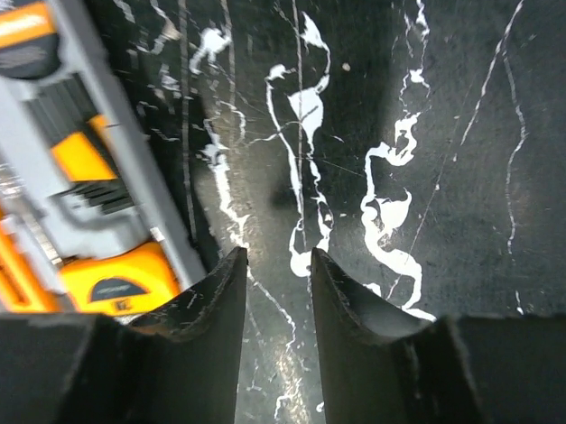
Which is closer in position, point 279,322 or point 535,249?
point 535,249

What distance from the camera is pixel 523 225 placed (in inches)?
6.27

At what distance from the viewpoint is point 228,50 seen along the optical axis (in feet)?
0.485

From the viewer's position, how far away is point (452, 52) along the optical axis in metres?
0.137

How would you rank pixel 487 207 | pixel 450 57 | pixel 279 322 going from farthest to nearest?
1. pixel 279 322
2. pixel 487 207
3. pixel 450 57

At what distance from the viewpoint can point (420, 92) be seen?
0.144 metres

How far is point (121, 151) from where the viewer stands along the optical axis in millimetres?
151

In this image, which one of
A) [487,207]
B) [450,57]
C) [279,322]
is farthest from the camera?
[279,322]

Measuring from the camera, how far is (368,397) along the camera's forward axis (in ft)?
0.197

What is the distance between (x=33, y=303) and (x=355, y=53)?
0.664ft

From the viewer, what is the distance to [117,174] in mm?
156

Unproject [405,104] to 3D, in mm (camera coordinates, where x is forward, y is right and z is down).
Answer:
(146, 51, -45)

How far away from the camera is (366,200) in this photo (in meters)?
0.165

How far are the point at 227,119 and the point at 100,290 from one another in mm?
106

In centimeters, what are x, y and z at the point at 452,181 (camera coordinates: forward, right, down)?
(15.6, 7.5, -1.3)

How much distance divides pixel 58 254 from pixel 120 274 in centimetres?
3.5

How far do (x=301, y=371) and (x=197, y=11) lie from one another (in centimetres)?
19.7

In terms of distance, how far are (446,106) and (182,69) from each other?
113 millimetres

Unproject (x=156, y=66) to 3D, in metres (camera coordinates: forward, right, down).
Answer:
(0.154, -0.055, -0.064)

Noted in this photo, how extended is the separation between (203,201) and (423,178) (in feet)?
0.344

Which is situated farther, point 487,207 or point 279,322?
point 279,322

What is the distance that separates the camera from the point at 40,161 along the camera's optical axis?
156mm
